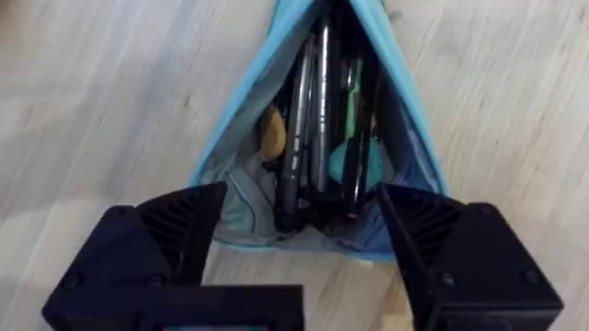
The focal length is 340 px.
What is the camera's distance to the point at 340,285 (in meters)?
0.267

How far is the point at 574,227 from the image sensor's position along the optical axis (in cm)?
25.7

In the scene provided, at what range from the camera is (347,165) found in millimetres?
241

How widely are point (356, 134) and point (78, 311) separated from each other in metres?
0.190

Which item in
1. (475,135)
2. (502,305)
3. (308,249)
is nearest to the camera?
(502,305)

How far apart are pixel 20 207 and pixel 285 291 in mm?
302

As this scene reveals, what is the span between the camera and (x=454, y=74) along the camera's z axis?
267mm

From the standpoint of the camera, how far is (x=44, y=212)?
287 millimetres

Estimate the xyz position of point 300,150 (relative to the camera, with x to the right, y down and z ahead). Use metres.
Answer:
(0.001, -0.007, 0.240)

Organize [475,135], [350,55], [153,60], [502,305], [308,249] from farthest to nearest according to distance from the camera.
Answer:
[153,60], [475,135], [350,55], [308,249], [502,305]

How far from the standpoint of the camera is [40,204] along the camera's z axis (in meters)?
0.287

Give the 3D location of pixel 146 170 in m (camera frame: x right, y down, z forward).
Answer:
(-0.127, 0.008, 0.282)

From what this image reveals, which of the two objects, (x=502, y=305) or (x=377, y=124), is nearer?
(x=502, y=305)

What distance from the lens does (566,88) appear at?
0.262m

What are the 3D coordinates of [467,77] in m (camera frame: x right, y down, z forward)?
(0.133, -0.066, 0.267)

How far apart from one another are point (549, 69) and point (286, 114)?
20.9 centimetres

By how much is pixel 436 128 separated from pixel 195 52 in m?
0.207

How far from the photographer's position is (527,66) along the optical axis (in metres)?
0.264

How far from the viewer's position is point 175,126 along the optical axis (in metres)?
0.281

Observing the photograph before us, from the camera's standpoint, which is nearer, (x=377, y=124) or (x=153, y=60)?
(x=377, y=124)

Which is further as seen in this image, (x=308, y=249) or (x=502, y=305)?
(x=308, y=249)

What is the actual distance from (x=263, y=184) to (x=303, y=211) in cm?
3.9

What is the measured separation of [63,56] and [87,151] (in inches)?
3.38
